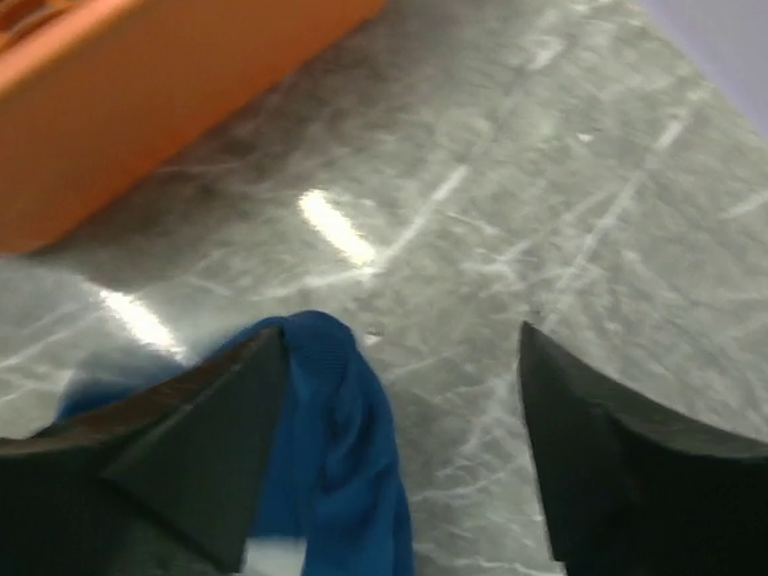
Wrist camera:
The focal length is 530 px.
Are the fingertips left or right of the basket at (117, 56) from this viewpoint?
Right.
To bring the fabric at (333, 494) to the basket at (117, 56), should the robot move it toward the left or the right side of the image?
Left.
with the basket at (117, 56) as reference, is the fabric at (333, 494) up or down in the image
Down.
